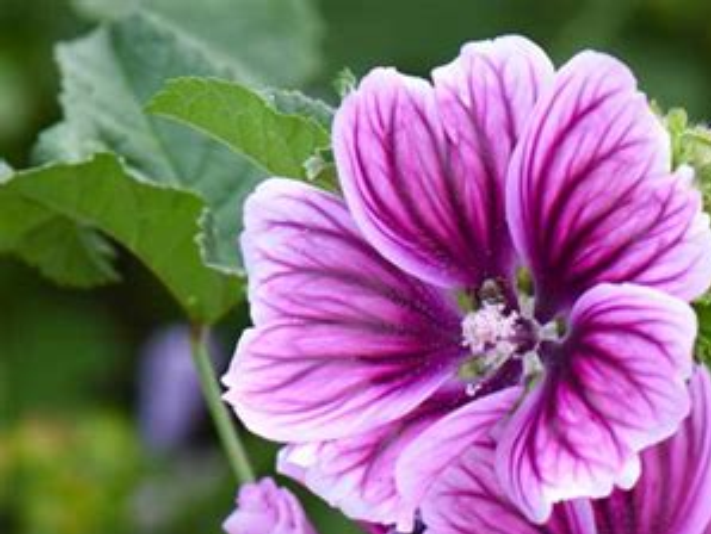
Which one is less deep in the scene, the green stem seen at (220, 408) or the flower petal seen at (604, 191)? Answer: The flower petal.
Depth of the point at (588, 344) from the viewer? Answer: 0.388 m.
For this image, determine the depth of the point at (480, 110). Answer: 0.390 m.
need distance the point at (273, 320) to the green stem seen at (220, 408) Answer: 0.068 m.
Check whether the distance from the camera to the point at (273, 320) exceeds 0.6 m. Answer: Nope.
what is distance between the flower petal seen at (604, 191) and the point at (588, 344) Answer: 0.016 m.
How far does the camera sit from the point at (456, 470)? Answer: 0.393 m.
